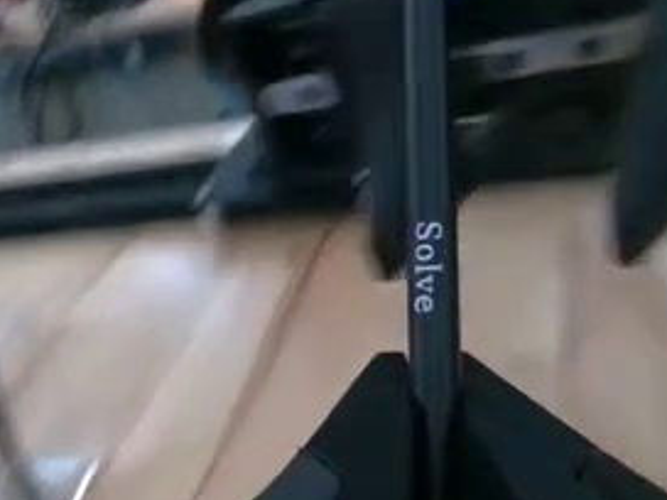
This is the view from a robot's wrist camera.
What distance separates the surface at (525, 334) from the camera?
13 in

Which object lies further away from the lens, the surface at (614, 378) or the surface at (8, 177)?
the surface at (8, 177)

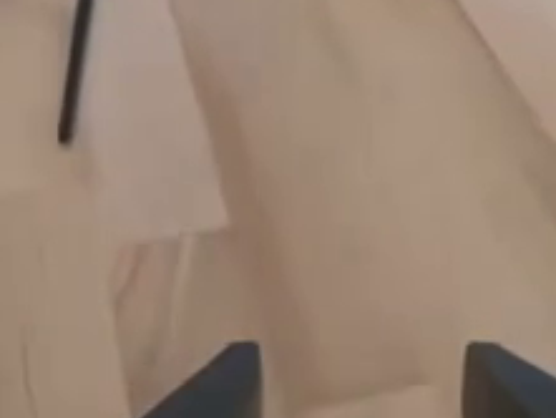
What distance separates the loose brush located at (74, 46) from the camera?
14 in

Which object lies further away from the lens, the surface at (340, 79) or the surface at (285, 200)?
the surface at (340, 79)

